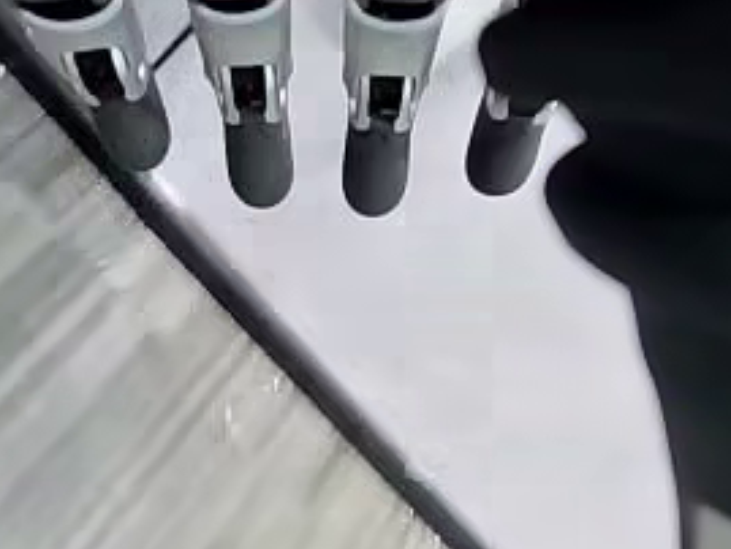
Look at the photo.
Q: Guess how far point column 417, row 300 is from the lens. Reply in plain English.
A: The range from the camera to point column 417, row 300 is 25.5 inches.
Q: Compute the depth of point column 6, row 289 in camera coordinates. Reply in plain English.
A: Point column 6, row 289 lies at roughly 24.9 inches from the camera.
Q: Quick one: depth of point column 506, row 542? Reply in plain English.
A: From the viewpoint of this photo, point column 506, row 542 is 33.2 inches away.
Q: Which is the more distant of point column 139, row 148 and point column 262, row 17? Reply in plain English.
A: In this photo, of point column 139, row 148 and point column 262, row 17, the more distant one is point column 139, row 148.
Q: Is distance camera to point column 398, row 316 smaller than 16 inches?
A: nope
